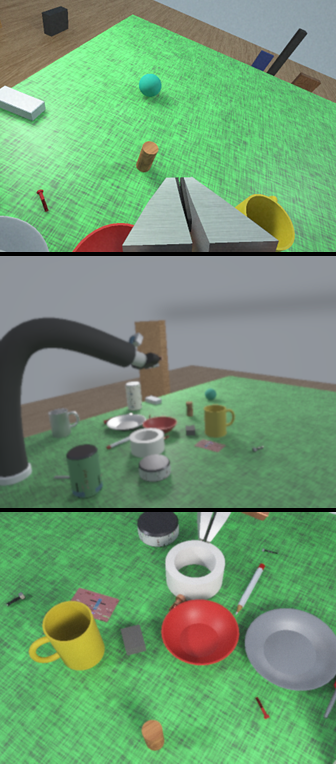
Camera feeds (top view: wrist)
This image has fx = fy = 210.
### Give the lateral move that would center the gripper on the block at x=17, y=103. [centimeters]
Best guess: 26.5cm left.

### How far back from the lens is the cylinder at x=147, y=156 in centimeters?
About 35.0cm from the camera.

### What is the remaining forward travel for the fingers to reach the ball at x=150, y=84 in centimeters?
Something like 41.4cm.

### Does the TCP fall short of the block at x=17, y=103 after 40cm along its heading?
no

